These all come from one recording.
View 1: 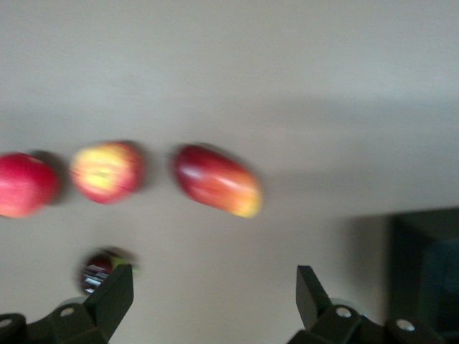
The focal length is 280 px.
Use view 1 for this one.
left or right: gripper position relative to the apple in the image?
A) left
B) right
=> B
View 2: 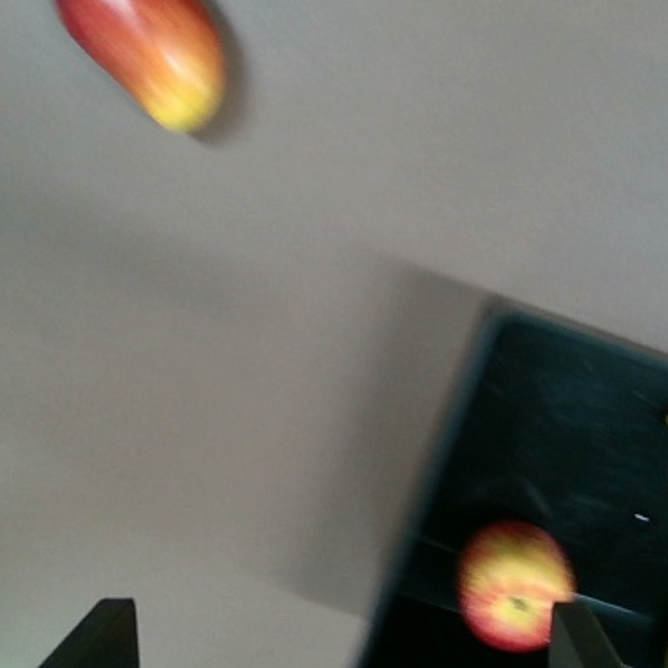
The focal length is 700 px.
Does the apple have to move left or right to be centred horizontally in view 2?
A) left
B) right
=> A
